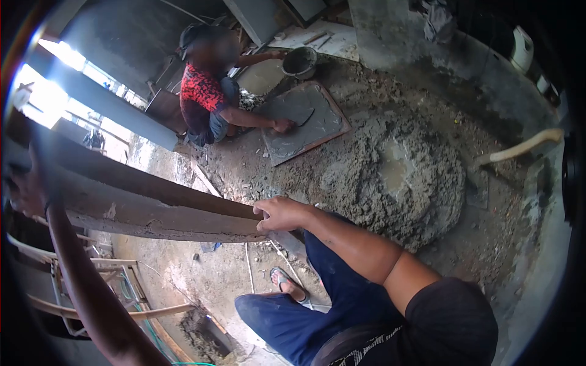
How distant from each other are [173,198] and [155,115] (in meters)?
1.31

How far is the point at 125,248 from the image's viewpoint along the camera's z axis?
5.587 ft

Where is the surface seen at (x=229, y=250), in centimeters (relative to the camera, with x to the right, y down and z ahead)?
(-42.1, 49.8, 119.3)

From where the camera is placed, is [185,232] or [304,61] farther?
[304,61]

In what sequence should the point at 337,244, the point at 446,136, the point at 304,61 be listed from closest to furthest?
the point at 337,244 < the point at 446,136 < the point at 304,61

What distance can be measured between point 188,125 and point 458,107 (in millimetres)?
1703

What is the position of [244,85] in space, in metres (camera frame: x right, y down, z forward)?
(-0.380, -0.777, 1.389)

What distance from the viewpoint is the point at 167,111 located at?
1224mm

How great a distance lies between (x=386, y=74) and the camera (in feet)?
3.22

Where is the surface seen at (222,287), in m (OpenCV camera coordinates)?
(-0.486, 0.782, 1.128)

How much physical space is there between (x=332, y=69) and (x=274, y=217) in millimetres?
1208

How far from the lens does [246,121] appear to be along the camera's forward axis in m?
0.92

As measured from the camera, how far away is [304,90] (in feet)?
3.83

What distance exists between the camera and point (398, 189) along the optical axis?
0.74 meters

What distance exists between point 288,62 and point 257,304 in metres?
1.36

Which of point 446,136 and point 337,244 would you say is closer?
point 337,244

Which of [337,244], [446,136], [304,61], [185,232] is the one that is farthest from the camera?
[304,61]

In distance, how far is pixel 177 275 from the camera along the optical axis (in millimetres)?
1298

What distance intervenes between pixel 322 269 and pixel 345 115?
2.903 ft

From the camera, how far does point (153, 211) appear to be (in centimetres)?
33.8

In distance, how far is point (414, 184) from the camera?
690 millimetres

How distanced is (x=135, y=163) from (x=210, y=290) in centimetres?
244.8

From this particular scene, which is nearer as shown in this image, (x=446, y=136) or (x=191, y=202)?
(x=191, y=202)
